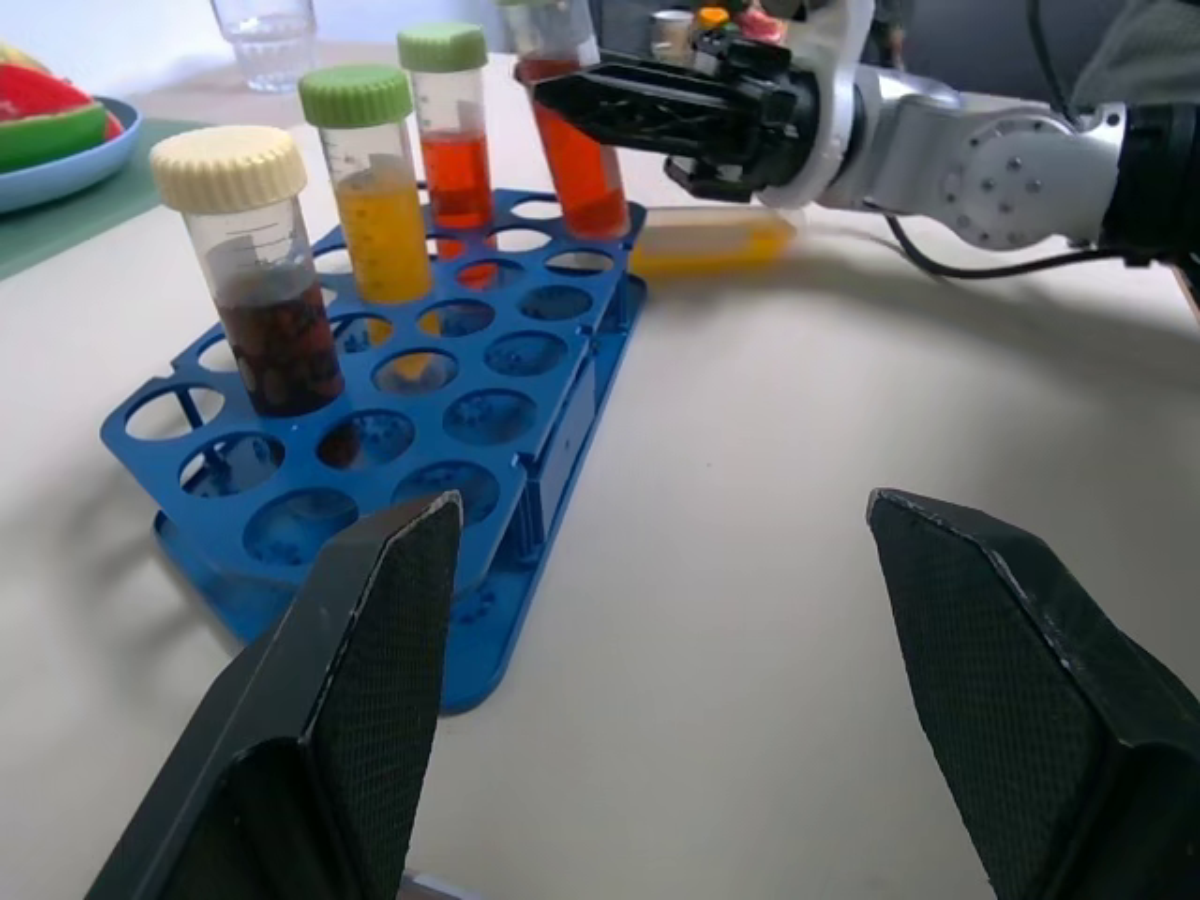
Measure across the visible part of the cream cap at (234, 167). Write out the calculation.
Physical size: about 3.5 cm
Edge pixels: (156, 181), (300, 157)
Apparent size = sqrt((300 - 156)^2 + (181 - 157)^2) = 146 px
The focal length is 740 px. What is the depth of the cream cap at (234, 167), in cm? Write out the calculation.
Depth = focal length * physical size / apparent size = 740 * 3.5 / 146 = 17.7 cm
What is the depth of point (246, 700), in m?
0.061
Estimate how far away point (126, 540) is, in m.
0.237
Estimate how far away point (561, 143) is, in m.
0.299
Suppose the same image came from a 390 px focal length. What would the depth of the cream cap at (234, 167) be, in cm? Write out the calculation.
Depth = focal length * physical size / apparent size = 390 * 3.5 / 146 = 9.3 cm
